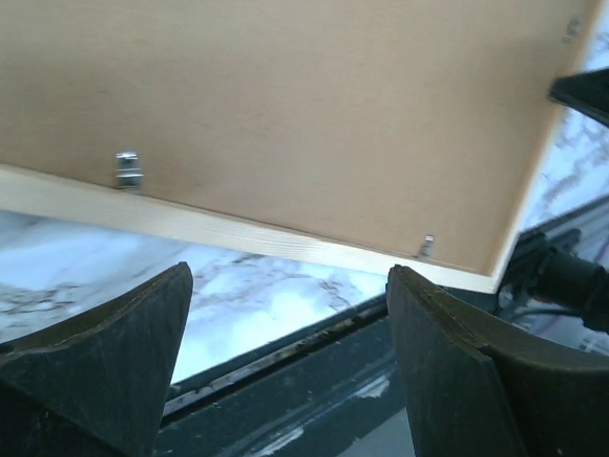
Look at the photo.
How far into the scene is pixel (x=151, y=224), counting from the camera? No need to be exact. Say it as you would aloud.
eight inches
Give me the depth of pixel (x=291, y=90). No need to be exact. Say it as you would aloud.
nine inches
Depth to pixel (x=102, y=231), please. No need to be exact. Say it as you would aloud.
seven inches
